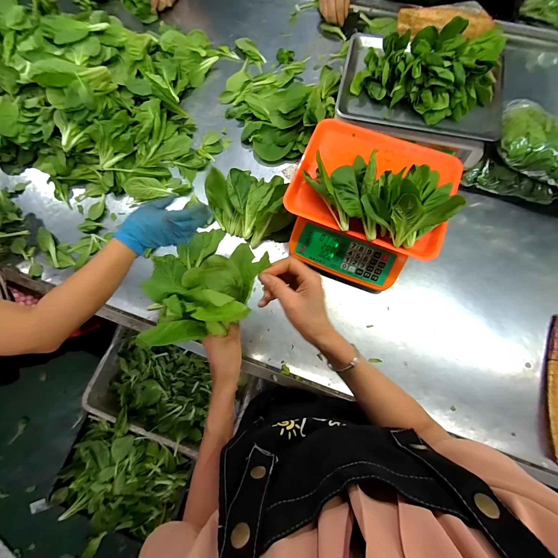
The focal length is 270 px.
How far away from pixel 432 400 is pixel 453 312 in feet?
0.62

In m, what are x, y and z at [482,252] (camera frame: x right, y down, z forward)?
(0.457, -0.059, 0.618)

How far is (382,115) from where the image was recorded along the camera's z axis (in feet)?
1.92

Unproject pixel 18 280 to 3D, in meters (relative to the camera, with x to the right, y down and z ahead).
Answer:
(-0.573, 0.004, 0.588)

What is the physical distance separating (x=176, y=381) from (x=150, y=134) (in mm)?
837

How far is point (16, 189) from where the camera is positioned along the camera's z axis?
67.2 cm

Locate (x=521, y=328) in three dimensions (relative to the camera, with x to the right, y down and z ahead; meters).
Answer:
(0.498, 0.103, 0.563)

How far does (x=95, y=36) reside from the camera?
2.086 ft

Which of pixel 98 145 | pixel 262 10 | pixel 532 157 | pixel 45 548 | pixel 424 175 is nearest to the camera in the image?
pixel 424 175

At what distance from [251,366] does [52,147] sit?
0.70 metres

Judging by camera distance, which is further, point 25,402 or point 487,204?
point 25,402

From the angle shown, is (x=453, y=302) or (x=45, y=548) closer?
(x=453, y=302)

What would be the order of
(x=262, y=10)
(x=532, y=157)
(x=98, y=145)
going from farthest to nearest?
(x=262, y=10), (x=98, y=145), (x=532, y=157)

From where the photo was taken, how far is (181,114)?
0.70m

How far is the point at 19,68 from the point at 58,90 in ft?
0.55

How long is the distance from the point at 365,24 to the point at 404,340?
0.88m

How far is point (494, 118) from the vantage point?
0.57 m

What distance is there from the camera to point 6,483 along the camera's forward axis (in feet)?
3.95

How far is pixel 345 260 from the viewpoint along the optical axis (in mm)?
564

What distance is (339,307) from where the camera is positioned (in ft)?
1.92

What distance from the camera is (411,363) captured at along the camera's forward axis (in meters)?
0.55

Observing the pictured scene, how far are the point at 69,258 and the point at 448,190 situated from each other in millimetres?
791
